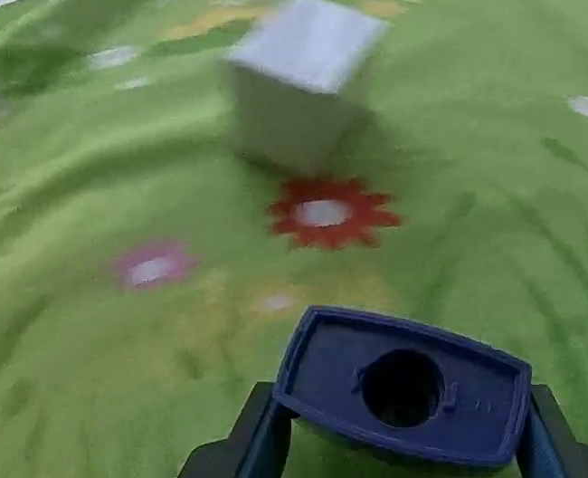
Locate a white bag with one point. I'd need a view that shows the white bag, and this one doesn't.
Which is farther from the spot the photo was taken from, pixel (508, 63) or the silver-white box? Reply in plain English. Looks like pixel (508, 63).
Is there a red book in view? no
